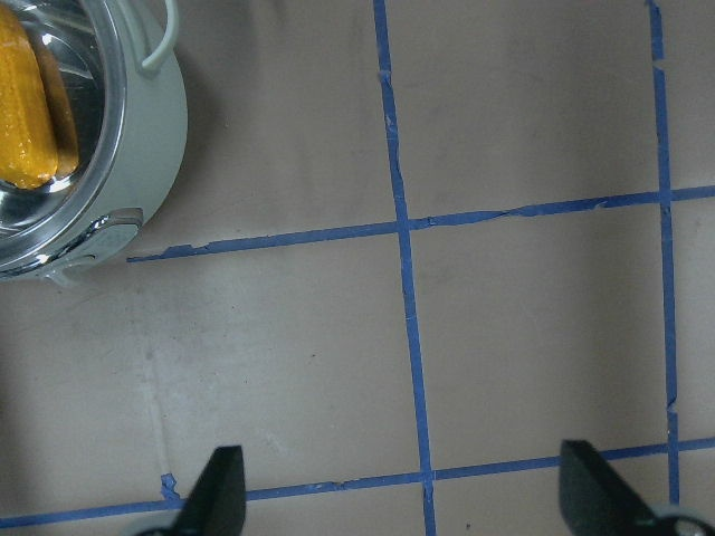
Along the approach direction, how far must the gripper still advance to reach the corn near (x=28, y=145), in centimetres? Around 22.0 centimetres to go.
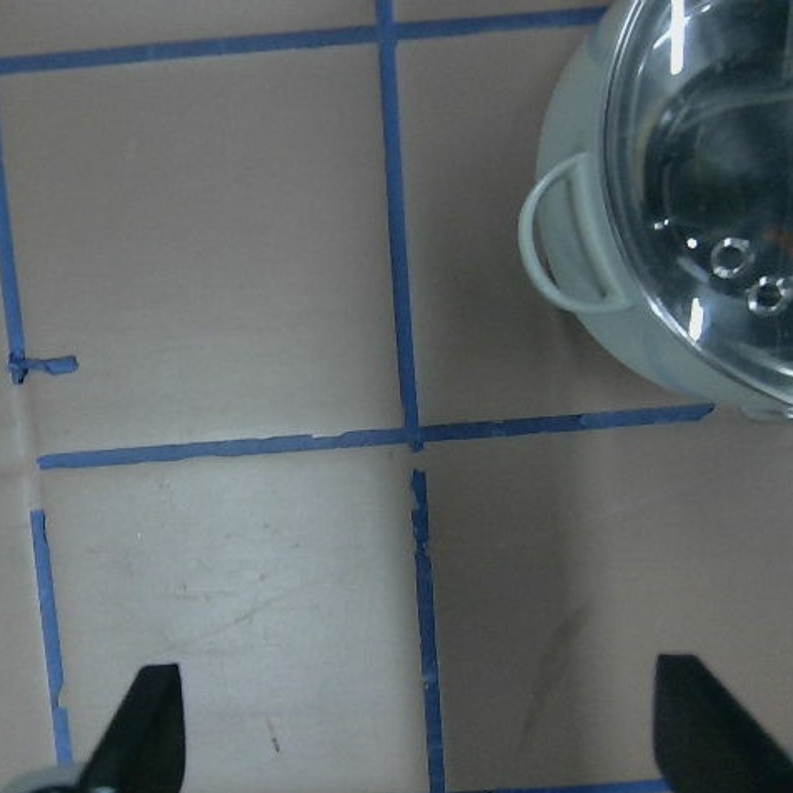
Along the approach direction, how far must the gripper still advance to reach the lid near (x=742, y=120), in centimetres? Around 26.3 centimetres to go.
